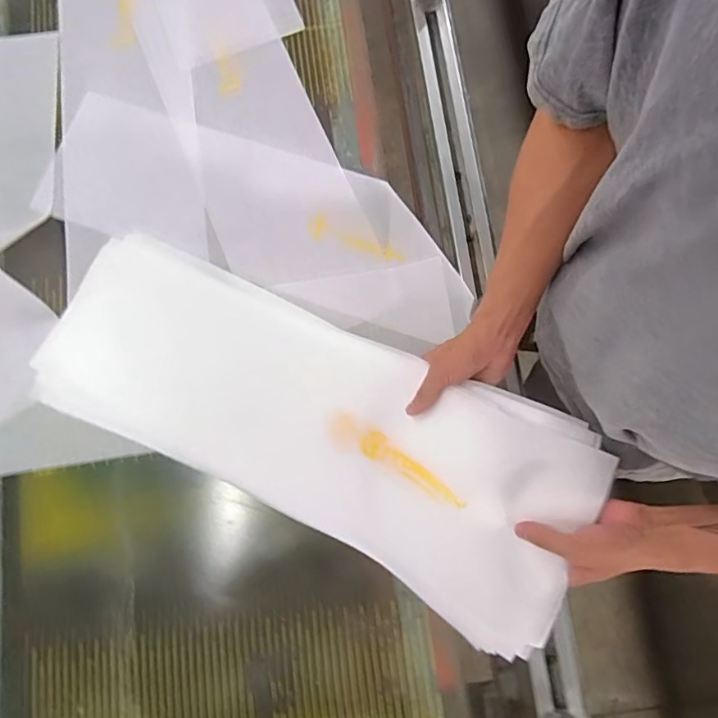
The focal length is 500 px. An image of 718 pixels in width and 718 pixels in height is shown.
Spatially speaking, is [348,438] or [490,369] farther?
[348,438]

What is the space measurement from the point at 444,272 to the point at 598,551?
390 millimetres

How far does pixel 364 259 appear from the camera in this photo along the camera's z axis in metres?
0.72

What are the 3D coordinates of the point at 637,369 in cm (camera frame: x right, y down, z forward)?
(19.8, 0.7, 35.8)

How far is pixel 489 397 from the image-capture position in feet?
1.73

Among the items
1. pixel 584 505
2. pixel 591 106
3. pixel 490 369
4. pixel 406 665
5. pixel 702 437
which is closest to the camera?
pixel 702 437

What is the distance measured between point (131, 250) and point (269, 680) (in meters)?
0.59

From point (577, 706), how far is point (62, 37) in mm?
1164

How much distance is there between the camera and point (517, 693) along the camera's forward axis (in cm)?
60.6

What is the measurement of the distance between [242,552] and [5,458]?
554 millimetres

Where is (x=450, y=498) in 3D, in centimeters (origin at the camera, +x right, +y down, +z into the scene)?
(9.7, 14.8, 53.2)

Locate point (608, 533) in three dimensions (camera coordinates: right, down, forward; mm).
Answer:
(233, 162, 469)

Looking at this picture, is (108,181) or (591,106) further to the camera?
(108,181)

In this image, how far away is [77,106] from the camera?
30.28 inches

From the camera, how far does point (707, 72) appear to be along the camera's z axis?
22.5 cm

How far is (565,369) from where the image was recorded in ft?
1.84

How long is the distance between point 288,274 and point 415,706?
571 millimetres

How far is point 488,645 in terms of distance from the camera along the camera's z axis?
51.6 cm

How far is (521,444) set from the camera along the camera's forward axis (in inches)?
19.90

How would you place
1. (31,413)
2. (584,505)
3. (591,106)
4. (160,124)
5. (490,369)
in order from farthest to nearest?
(160,124)
(31,413)
(490,369)
(584,505)
(591,106)

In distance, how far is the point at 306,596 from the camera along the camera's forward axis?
667 millimetres

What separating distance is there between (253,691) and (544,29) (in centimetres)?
74.9

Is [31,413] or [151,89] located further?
[151,89]
